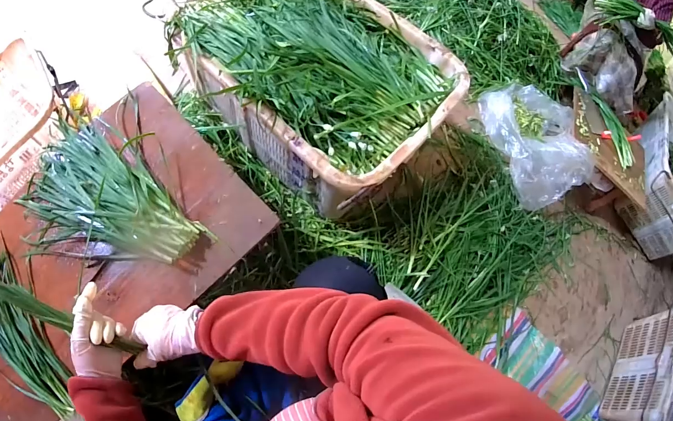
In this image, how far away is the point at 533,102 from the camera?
1115 mm

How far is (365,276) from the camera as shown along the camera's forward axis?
1.559 ft

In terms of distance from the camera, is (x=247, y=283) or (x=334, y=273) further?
(x=247, y=283)

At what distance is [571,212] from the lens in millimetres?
1097

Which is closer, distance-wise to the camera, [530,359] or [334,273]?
[334,273]

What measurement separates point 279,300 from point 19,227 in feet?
1.880

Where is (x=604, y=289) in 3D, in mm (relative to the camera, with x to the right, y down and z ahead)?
(1112, 362, 1049)

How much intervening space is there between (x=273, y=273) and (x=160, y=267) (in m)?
0.359

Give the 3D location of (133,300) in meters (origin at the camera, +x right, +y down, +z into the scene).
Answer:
(-0.320, 0.154, 0.464)

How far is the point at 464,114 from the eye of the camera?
1.178 m

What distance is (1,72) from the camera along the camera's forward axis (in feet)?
2.039

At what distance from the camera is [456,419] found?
17.1 cm

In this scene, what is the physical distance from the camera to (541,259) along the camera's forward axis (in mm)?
997

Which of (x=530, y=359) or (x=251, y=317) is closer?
(x=251, y=317)

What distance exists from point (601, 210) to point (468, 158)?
69.7 centimetres

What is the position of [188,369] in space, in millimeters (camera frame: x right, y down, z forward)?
(-281, 325, 575)

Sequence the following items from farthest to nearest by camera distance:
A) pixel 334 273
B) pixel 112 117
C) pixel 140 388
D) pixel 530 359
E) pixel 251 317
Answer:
pixel 530 359
pixel 140 388
pixel 112 117
pixel 334 273
pixel 251 317

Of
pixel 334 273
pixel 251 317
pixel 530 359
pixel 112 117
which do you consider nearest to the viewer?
pixel 251 317

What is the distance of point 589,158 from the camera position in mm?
826

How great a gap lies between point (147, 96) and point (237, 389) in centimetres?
61.2

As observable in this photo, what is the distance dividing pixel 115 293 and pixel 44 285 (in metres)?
0.164

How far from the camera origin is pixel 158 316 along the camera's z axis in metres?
0.391

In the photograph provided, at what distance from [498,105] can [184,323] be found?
111.7 centimetres
